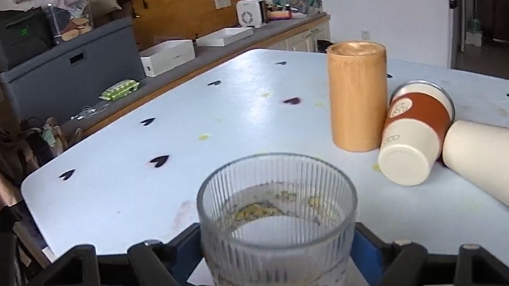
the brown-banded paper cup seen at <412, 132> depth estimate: 29.3 cm.
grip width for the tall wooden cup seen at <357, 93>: 7.0 cm.
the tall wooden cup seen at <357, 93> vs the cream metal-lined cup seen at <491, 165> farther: The tall wooden cup.
